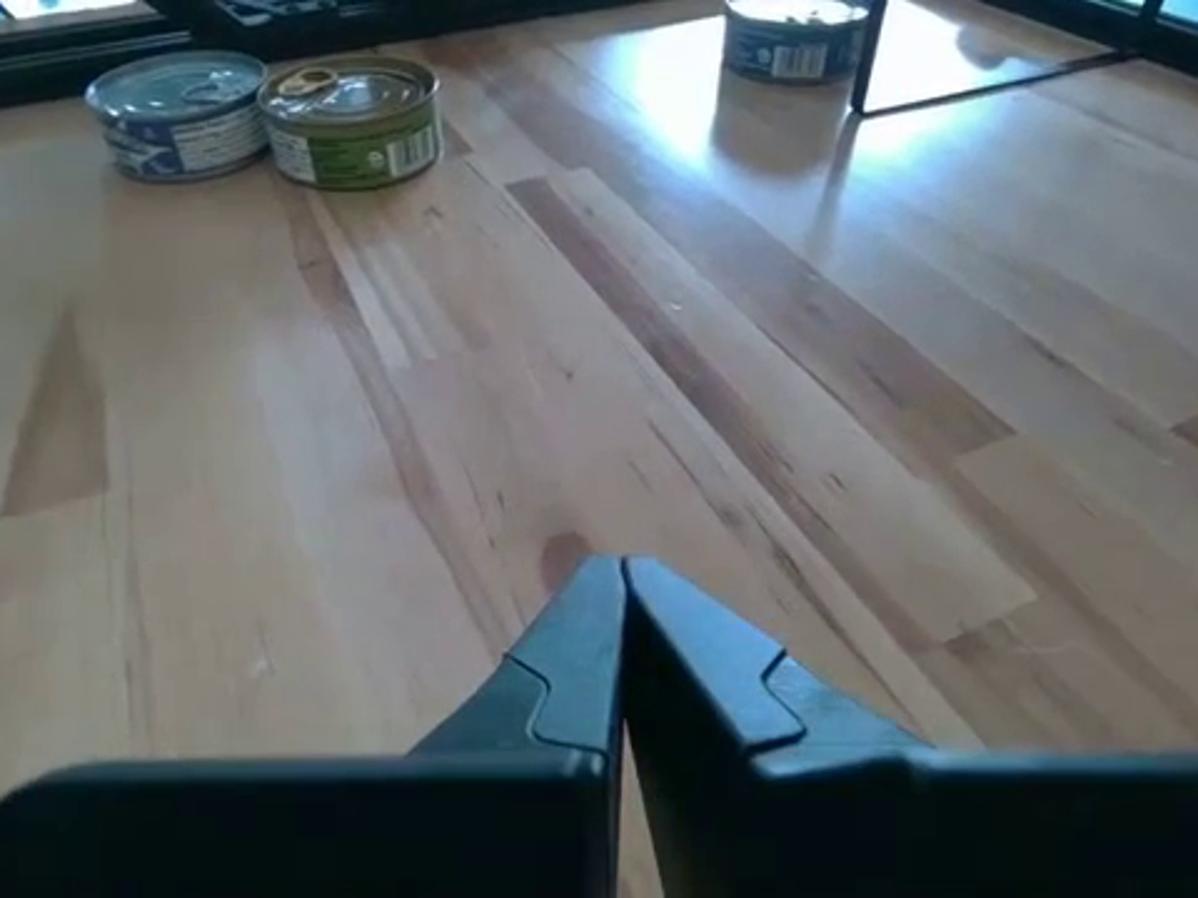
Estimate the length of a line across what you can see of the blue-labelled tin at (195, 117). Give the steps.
Actual size: about 7.2 cm
Edge pixels: (98, 117), (258, 117)
Apparent size = 258 - 98 = 160 px
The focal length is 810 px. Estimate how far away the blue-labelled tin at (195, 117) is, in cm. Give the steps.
Distance = focal length * actual size / apparent size = 810 * 7.2 / 160 = 36.5 cm
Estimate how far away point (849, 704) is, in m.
0.07
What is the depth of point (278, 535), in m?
0.23
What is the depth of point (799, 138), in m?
0.41
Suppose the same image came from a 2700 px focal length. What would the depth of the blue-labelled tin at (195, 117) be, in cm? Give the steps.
Distance = focal length * actual size / apparent size = 2700 * 7.2 / 160 = 121.5 cm
